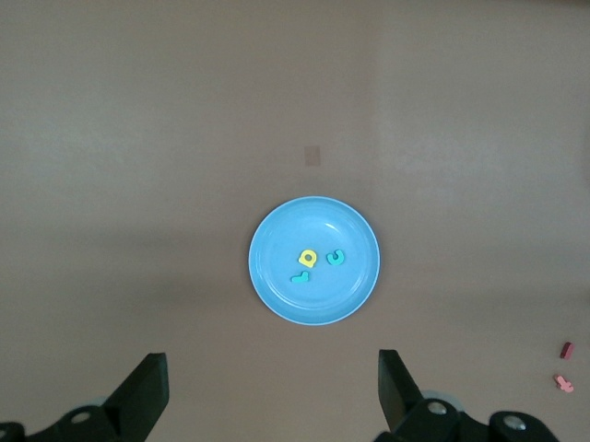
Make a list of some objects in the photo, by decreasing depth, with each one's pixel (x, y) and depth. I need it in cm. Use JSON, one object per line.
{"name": "red plastic piece", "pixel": [564, 385], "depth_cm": 57.5}
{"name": "red plastic piece", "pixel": [567, 350], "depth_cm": 57.2}
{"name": "blue plate", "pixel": [313, 260], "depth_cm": 55.4}

